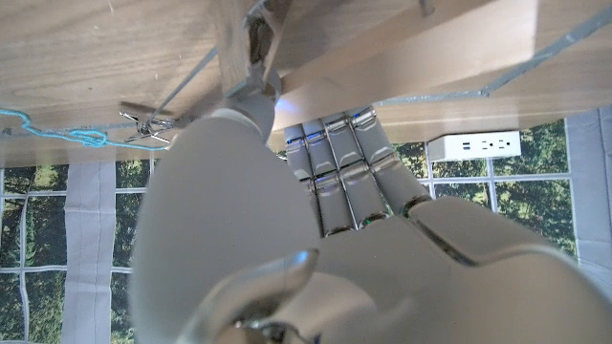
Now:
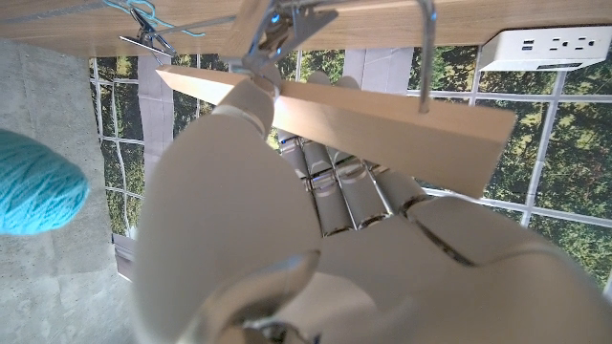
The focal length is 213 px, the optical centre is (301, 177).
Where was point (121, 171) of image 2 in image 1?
[24, 313]
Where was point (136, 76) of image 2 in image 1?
[63, 187]
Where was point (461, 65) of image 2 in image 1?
[414, 156]
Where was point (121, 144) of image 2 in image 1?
[29, 275]
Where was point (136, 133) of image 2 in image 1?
[55, 256]
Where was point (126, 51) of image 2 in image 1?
[52, 158]
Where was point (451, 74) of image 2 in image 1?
[409, 164]
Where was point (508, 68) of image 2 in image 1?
[452, 159]
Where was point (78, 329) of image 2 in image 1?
out of view
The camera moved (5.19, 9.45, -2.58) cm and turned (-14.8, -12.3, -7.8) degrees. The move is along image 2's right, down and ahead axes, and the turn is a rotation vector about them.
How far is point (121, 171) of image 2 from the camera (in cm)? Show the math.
Same point in image 1: (24, 313)
Lens distortion: small, but non-square pixels can throw off triangulation
Estimated depth: about 87.1 cm
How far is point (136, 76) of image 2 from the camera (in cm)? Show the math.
Same point in image 1: (63, 187)
Lens distortion: small, but non-square pixels can throw off triangulation
Estimated depth: about 76.0 cm
